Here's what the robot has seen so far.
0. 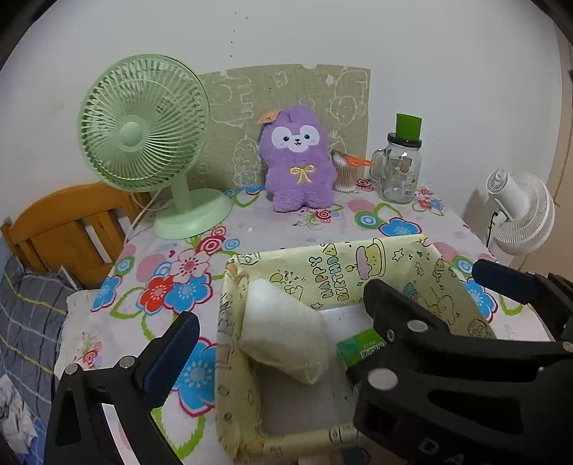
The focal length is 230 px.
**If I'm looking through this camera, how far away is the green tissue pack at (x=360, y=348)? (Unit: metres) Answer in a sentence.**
It's about 0.181 m away.

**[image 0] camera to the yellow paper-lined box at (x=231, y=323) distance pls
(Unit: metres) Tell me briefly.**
Looks like 0.149 m.

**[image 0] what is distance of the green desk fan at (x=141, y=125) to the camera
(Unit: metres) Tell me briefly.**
0.233 m from the camera.

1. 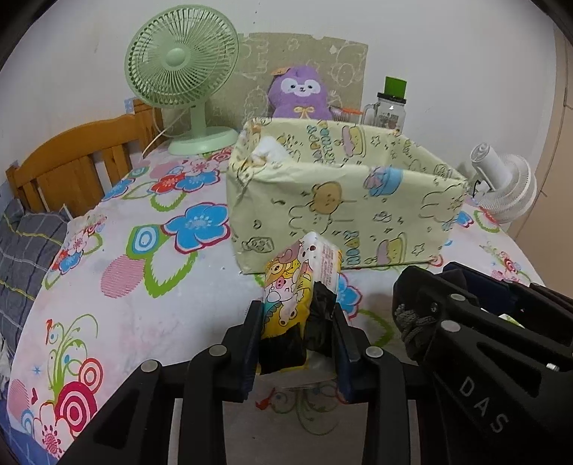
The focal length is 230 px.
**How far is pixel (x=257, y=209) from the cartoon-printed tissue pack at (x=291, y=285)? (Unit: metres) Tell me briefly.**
About 0.059 m.

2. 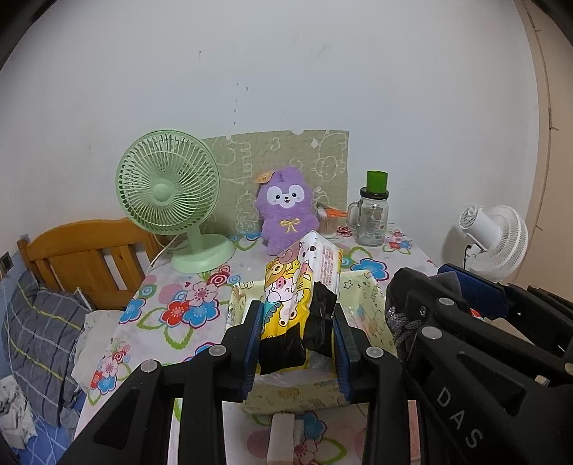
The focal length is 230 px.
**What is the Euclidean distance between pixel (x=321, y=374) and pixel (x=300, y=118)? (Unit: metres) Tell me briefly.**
About 0.592 m apart.

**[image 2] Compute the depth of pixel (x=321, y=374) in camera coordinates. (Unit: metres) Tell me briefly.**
Around 0.084 m.

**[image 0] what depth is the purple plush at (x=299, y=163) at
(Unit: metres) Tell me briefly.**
Depth: 0.404 m.

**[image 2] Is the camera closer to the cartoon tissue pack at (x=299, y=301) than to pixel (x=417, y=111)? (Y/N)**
Y

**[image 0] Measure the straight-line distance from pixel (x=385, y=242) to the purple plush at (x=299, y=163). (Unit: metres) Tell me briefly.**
~0.253 m

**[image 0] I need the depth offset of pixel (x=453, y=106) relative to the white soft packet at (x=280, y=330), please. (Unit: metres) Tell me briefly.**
0.276 m more distance.

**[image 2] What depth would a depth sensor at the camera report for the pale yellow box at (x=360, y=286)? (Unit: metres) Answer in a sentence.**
It's about 0.319 m away.

